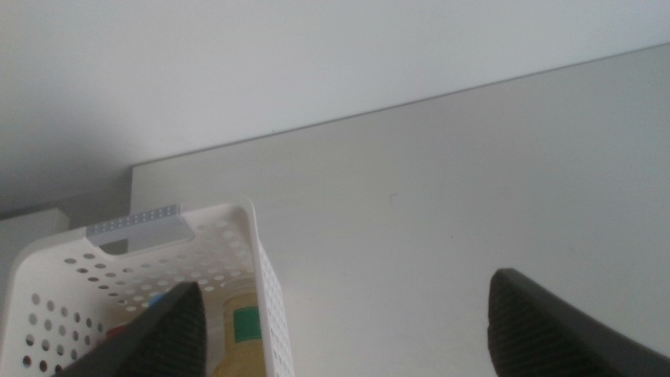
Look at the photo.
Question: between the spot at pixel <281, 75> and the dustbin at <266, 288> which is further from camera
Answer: spot at pixel <281, 75>

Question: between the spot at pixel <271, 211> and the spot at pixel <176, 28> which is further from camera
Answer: spot at pixel <271, 211>

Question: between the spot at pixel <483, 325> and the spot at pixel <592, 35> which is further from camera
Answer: spot at pixel <592, 35>

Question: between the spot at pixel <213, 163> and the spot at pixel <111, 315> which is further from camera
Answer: spot at pixel <213, 163>

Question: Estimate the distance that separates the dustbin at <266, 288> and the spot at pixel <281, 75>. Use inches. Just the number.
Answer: 9

